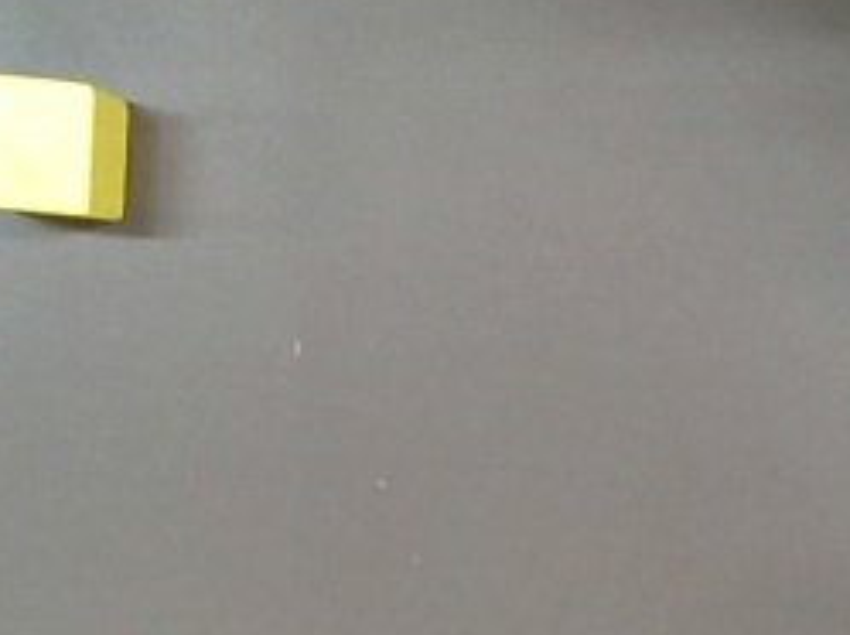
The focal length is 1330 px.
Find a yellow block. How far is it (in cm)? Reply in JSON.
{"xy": [39, 138], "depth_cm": 49.6}
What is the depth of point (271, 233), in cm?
55.5
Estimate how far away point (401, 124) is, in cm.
54.8
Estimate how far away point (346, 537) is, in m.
0.578
